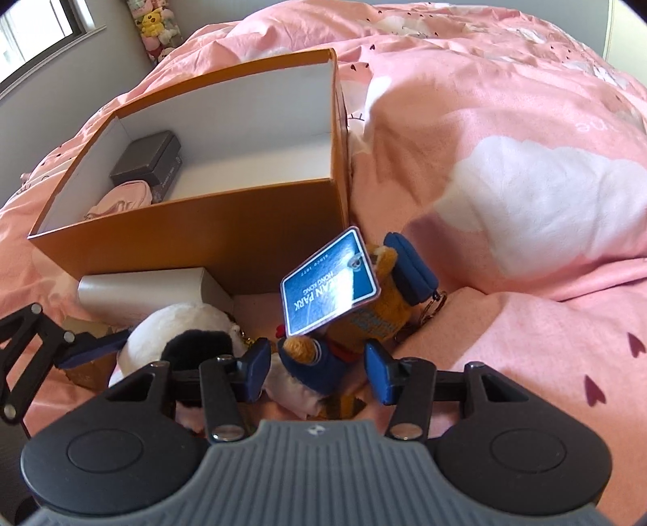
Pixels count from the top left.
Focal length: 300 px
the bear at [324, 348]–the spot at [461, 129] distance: 19cm
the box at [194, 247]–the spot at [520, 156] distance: 23cm
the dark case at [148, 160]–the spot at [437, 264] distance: 32cm
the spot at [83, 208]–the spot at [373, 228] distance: 32cm
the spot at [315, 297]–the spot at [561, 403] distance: 13cm
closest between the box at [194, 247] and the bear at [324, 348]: the bear
